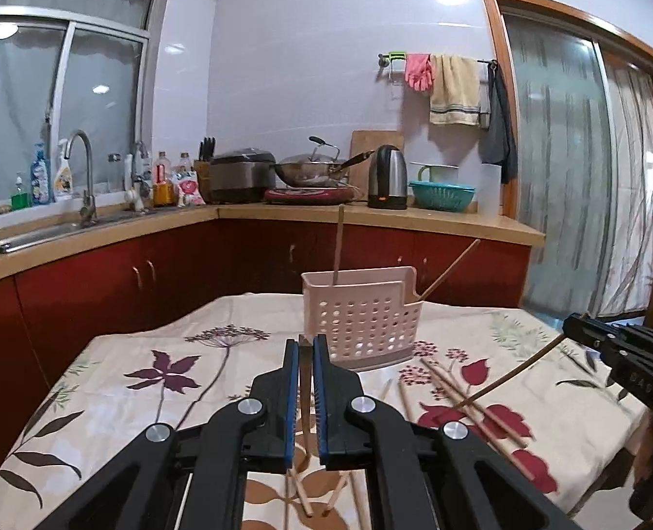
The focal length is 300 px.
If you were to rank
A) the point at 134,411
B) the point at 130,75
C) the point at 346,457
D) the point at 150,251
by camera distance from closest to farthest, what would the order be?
the point at 346,457 < the point at 134,411 < the point at 150,251 < the point at 130,75

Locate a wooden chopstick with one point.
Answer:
(304, 397)

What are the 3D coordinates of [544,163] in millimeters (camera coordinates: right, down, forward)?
(1221, -567, 1260)

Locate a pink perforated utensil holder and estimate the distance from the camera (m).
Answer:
(364,319), 0.420 m

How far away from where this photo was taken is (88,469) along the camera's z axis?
0.190 metres

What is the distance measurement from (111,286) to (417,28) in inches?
66.88

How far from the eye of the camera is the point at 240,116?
60.73 inches

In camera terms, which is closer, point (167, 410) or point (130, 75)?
point (167, 410)

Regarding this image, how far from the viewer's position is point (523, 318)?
61.1 centimetres

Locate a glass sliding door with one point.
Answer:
[570, 164]

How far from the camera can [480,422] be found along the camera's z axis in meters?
0.310

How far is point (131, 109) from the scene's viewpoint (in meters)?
1.238

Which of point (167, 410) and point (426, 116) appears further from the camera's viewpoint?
point (426, 116)

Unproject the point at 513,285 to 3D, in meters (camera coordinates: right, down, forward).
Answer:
(0.574, 0.057, 0.781)

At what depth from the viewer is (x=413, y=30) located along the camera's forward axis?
3.634ft

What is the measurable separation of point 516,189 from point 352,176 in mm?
788

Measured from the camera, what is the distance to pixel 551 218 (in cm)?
131.4

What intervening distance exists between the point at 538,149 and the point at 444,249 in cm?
111.3

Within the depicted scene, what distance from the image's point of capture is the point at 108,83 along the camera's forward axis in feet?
3.449

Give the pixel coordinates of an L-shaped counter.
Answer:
(400, 215)

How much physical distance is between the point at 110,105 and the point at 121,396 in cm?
156.1
